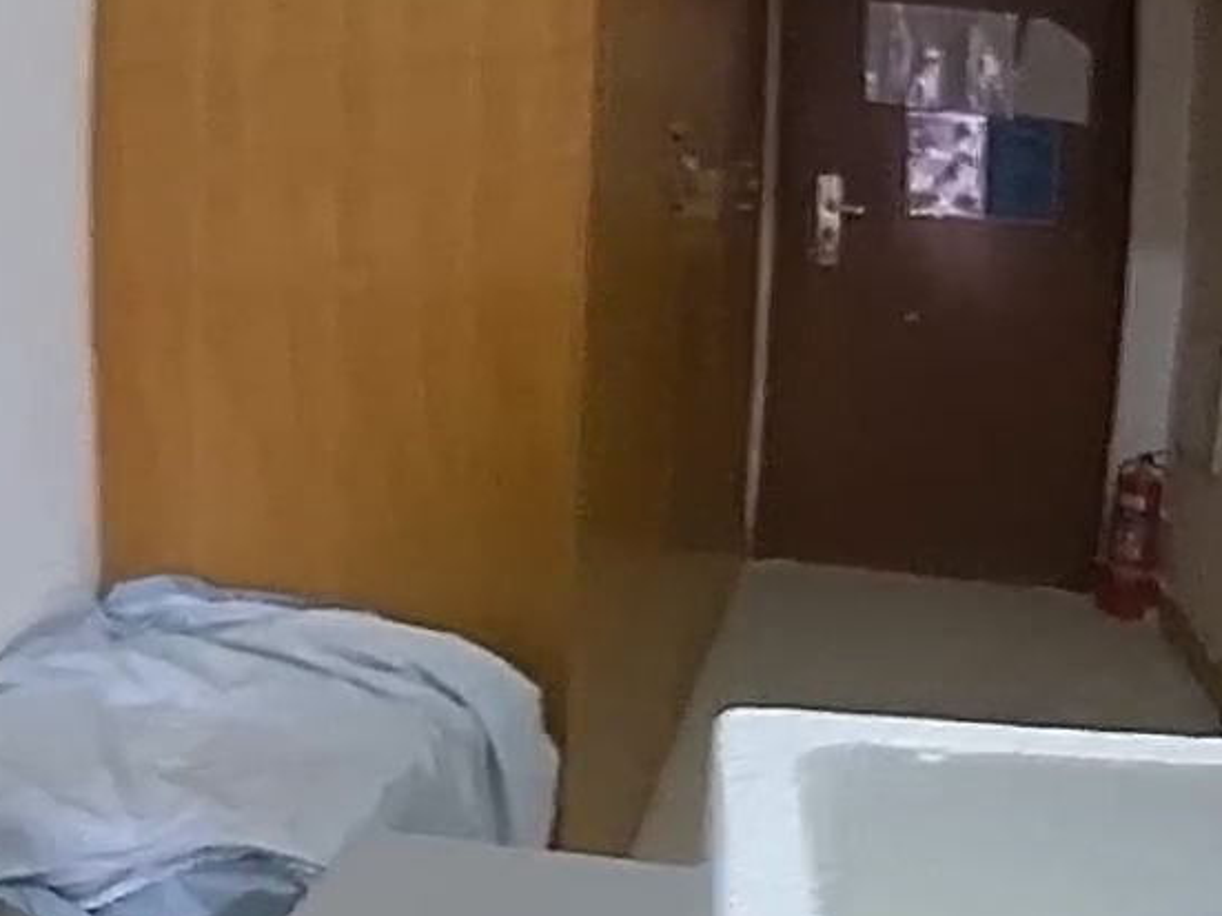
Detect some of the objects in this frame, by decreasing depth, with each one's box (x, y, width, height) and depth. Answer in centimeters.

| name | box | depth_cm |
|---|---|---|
| red fire extinguisher | [1096, 452, 71, 167] | 347.6 |
| white paper sheet | [1007, 18, 84, 108] | 337.7 |

